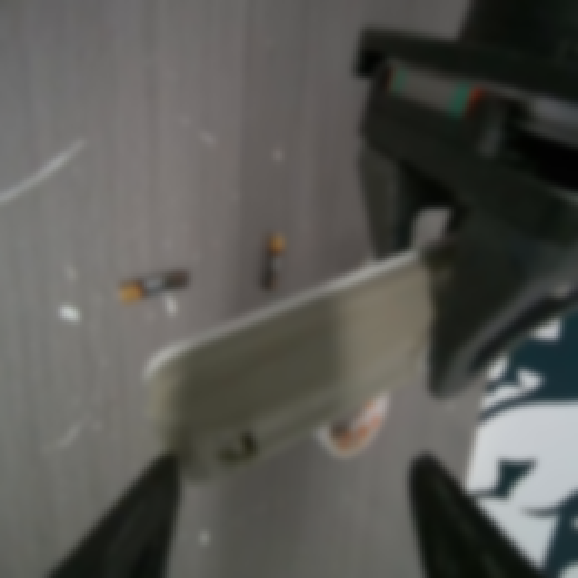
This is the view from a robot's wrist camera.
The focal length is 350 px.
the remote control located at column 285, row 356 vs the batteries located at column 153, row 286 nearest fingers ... The remote control.
